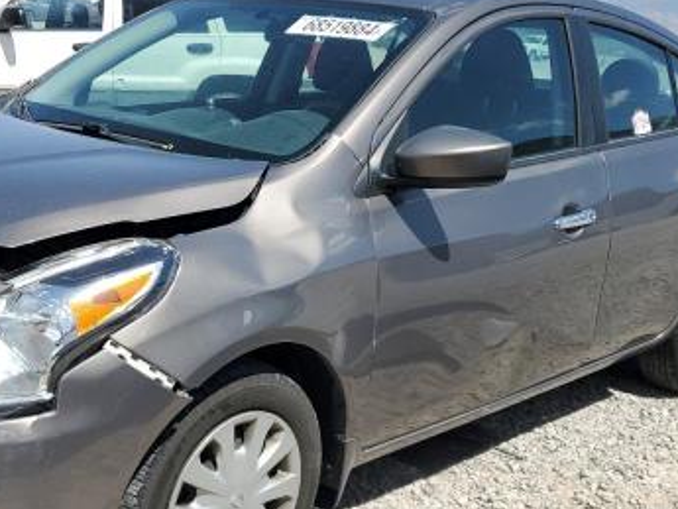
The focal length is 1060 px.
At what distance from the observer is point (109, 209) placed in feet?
8.60

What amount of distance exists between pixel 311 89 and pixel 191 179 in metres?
0.77

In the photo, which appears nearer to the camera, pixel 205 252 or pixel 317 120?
pixel 205 252

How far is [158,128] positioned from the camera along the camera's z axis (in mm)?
3401

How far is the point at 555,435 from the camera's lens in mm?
4658

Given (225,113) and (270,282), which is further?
(225,113)

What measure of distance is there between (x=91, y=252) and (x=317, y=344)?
0.72 m

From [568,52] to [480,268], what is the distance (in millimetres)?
1134

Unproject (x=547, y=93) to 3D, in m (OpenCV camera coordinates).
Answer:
(0.76, -0.59, 4.02)

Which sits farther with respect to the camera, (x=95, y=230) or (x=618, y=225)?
(x=618, y=225)

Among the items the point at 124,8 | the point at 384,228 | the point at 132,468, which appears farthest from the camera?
the point at 124,8

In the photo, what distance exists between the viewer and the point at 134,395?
2.48m

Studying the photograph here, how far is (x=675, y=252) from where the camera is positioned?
462 cm

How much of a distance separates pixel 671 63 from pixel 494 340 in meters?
1.94

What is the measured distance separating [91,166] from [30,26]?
6.71 m

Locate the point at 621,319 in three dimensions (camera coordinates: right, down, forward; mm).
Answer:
(1135, 264, 4432)

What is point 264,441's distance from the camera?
2903 millimetres

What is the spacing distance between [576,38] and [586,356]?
1238 millimetres

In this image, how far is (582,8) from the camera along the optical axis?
4.37 m

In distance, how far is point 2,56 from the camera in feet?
29.1

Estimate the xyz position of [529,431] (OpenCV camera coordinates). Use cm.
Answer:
(82, 76, 467)

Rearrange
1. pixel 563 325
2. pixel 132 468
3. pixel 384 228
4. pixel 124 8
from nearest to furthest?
pixel 132 468 < pixel 384 228 < pixel 563 325 < pixel 124 8

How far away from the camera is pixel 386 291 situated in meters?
3.15
